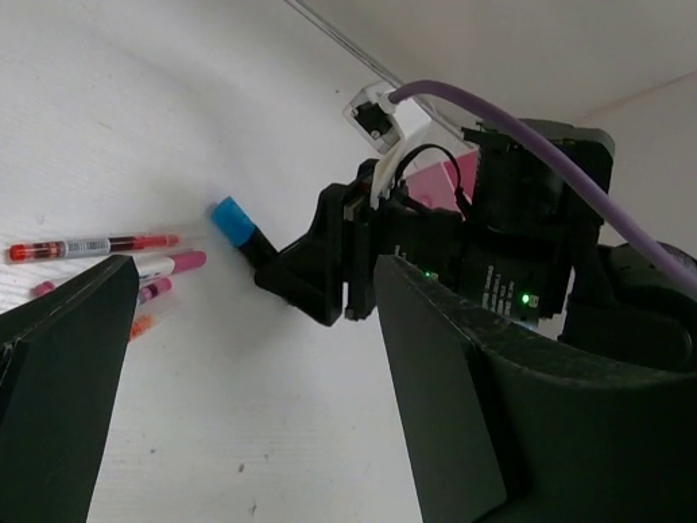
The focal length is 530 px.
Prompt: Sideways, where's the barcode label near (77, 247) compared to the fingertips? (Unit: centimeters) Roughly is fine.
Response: About 11 centimeters left.

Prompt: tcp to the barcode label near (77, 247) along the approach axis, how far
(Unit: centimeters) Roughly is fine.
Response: Approx. 10 centimeters.

